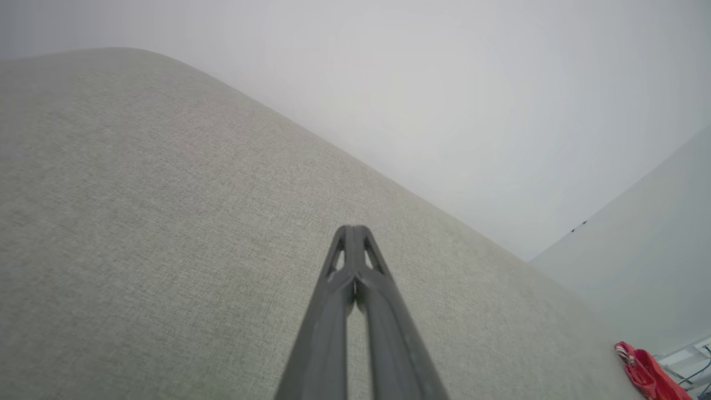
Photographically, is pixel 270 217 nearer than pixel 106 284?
No

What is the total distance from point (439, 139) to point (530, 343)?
0.428 meters

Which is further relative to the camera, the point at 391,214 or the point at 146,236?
the point at 391,214

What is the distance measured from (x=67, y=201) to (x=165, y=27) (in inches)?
19.82

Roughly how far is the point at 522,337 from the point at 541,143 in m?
0.474

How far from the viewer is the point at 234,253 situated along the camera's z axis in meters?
0.209

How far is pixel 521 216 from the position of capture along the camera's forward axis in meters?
0.728

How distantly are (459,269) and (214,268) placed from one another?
0.288 m

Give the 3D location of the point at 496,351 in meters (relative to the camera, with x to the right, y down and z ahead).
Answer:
(0.146, 0.168, 0.274)

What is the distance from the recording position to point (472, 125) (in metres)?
0.606

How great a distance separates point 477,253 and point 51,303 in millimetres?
461

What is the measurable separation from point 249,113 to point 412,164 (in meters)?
0.394

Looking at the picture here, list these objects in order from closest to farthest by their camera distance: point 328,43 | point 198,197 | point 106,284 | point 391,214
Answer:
1. point 106,284
2. point 198,197
3. point 391,214
4. point 328,43

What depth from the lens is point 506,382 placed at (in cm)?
25.4

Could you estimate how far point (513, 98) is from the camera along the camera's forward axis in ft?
1.884

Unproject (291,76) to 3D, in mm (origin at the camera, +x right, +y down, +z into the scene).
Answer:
(-129, -229, 563)

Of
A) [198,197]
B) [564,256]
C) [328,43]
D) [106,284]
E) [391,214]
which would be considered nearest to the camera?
[106,284]

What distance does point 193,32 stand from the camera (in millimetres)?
525

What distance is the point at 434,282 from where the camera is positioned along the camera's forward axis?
304 millimetres

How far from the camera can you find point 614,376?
383 millimetres

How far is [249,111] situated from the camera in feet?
1.326

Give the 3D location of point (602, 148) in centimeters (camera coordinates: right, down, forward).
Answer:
(58.3, -9.2, 62.5)
